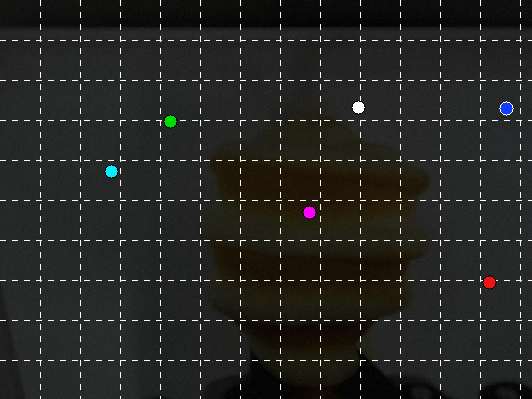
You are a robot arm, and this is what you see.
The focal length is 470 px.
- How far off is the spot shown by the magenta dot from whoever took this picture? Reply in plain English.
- I'd say 4.3 inches.
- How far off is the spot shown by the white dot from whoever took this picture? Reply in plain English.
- Estimated at 6.0 inches.
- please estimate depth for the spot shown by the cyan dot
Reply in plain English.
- Roughly 6.2 inches from the viewpoint.
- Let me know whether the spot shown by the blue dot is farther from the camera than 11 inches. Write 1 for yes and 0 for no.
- 0
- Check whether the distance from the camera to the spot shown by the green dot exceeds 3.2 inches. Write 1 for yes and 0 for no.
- 1
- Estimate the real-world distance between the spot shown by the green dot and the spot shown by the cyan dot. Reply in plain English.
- About 1.1 inches.
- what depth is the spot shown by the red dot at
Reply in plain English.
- Approximately 6.9 inches.
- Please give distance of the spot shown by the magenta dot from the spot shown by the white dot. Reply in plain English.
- They're about 2.2 inches apart.
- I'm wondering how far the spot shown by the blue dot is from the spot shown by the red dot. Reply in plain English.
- Somewhere around 2.6 inches.
